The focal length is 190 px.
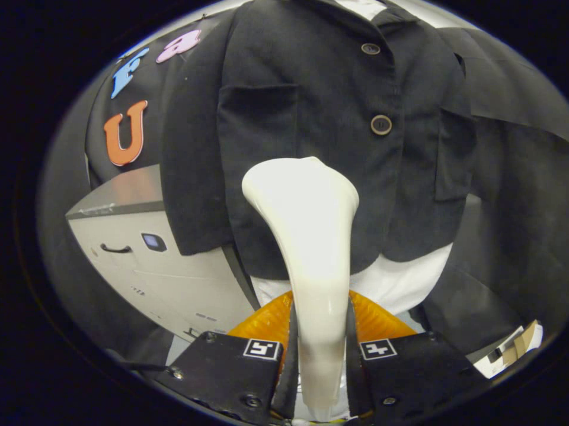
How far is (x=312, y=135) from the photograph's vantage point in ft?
0.540

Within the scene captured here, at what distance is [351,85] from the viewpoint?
0.140 meters

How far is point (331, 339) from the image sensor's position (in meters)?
0.087

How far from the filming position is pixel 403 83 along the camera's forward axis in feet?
0.446

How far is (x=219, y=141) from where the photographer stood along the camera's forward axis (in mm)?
169

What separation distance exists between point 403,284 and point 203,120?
14.56 inches

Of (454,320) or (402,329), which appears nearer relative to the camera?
(402,329)

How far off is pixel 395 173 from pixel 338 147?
0.074 metres

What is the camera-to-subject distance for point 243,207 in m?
0.188

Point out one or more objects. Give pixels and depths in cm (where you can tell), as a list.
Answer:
- white garment (396, 281): 23.6 cm
- dark buttoned jacket (319, 118): 15.6 cm
- cream-white garment steamer (311, 236)

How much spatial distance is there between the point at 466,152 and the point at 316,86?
0.234 meters

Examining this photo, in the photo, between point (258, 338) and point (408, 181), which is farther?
point (408, 181)

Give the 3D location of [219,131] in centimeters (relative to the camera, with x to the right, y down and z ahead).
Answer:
(-6.9, -9.1, 16.5)

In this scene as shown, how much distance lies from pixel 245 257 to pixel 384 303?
234 millimetres

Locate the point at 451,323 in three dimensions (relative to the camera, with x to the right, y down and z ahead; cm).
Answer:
(87.4, 73.6, 55.1)

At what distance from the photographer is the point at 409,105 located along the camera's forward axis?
146 millimetres

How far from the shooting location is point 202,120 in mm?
161
